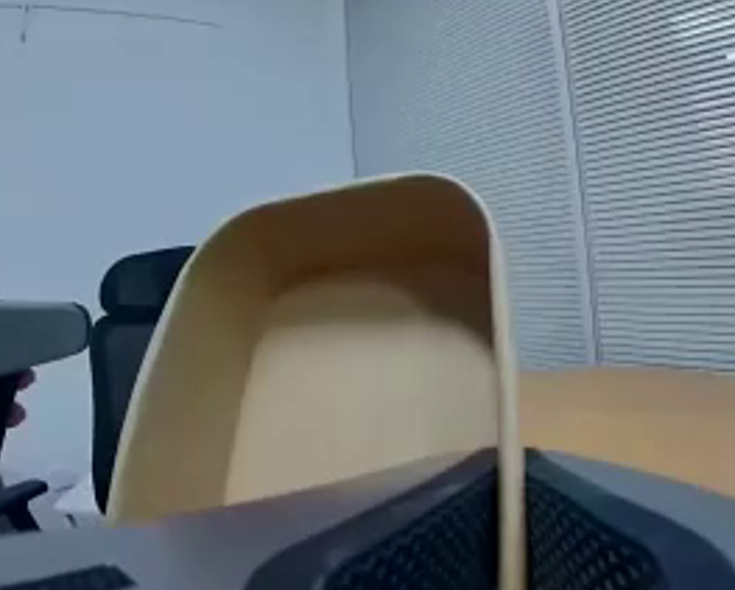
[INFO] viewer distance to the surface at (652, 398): 0.669 metres.
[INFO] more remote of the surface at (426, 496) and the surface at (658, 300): The surface at (658, 300).
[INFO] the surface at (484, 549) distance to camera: 0.085 metres.
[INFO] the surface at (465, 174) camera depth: 1.343 metres.
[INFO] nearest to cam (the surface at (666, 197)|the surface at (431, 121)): The surface at (666, 197).
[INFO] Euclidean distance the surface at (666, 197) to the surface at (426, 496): 1.011 metres.
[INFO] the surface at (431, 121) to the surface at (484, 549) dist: 1.527 metres.
